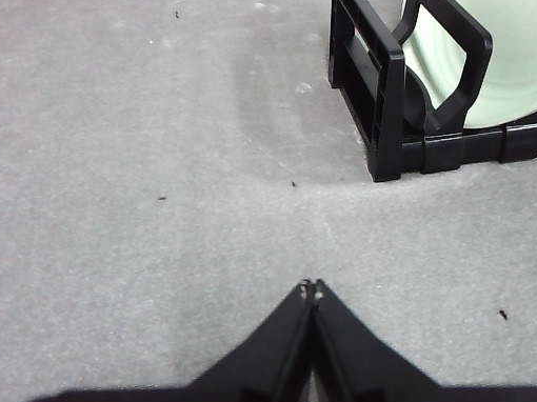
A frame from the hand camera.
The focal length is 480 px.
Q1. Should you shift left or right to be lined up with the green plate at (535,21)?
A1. right

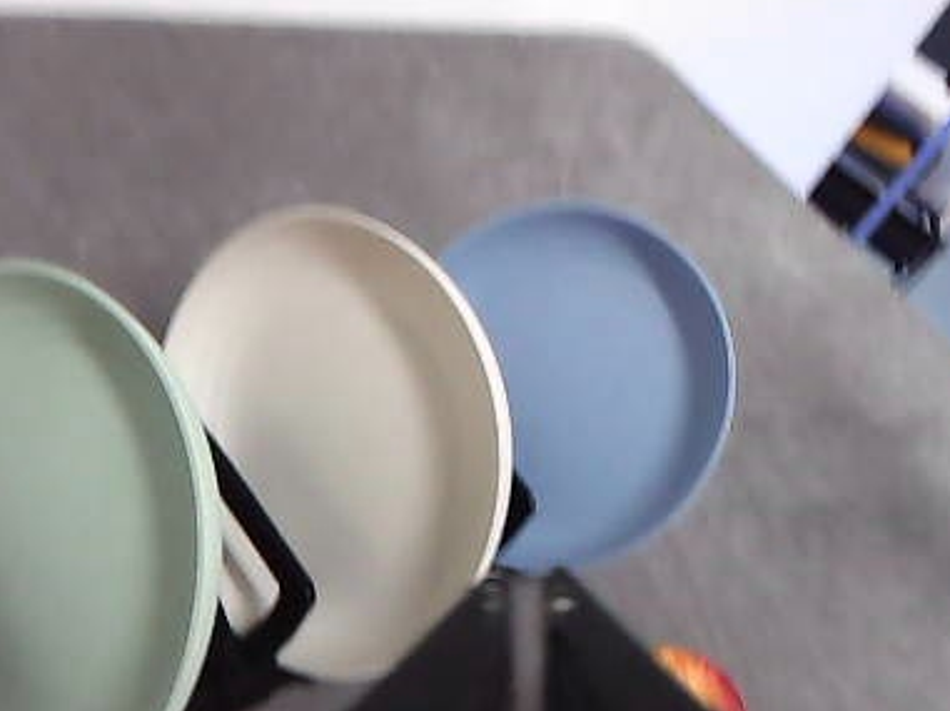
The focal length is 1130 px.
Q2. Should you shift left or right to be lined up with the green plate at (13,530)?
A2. left

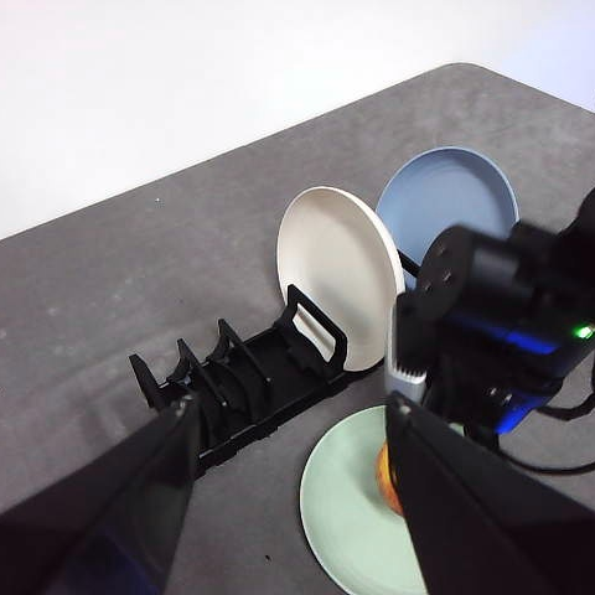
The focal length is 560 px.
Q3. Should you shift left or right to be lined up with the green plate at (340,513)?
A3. right

